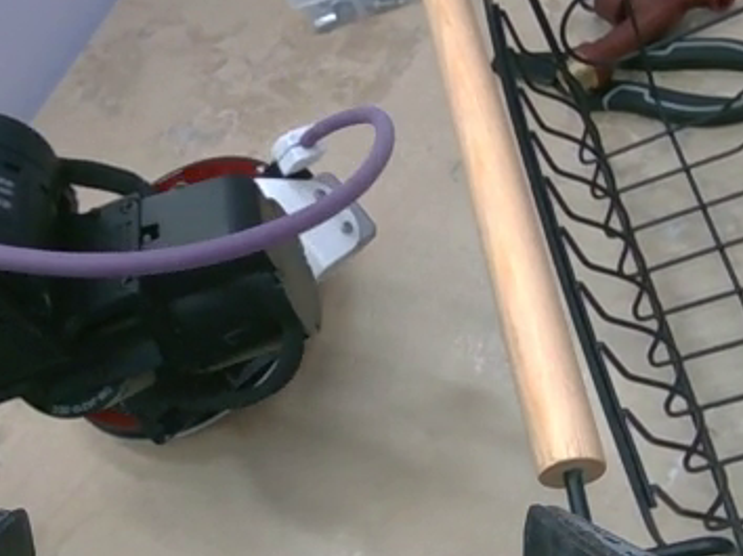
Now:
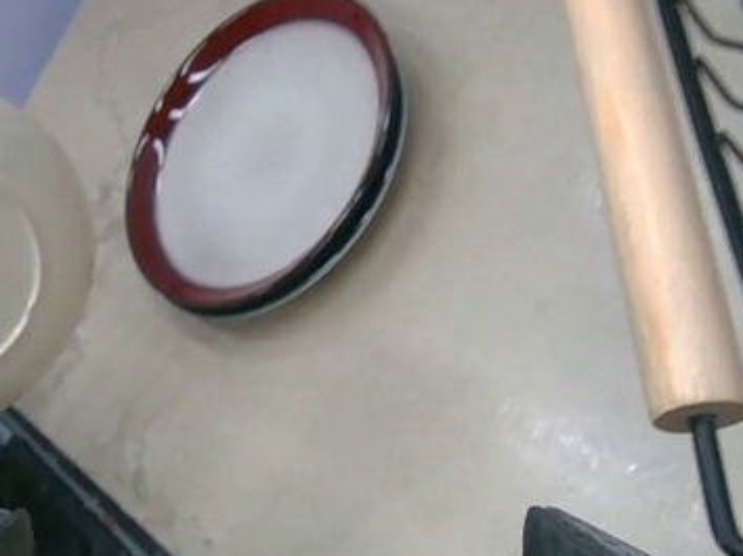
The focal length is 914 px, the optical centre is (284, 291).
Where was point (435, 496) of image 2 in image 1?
out of view
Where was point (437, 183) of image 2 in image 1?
[342, 326]
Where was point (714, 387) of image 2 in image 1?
[581, 449]
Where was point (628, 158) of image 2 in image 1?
[516, 290]
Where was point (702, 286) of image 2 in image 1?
[569, 379]
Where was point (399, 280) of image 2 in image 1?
[308, 408]
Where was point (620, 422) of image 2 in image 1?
[499, 530]
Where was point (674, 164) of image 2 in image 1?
[548, 295]
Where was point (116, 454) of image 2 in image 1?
out of view
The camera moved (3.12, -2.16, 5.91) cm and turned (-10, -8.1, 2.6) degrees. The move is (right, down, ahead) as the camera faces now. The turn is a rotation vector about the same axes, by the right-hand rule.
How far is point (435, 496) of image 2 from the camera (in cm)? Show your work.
In image 1: out of view, so can't triangulate
Depth by eye ~ 41.8 cm
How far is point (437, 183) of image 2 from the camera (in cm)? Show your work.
In image 1: (342, 326)
Lens distortion: small
With the camera's turn undone = (342, 326) rotated by (10, 8.1, -2.6) degrees = (473, 159)
Shift in x = 473 - 437 = 36 px
Pixels from centre = 473 - 284 = 189 px
Depth = (focal length * move right - pixels from centre * move ahead) / shift = (914 * 3.12 - 189 * 5.91) / 36 = (2851.68 - 1116.99) / 36 = 1734.69 / 36 = 48.2 cm
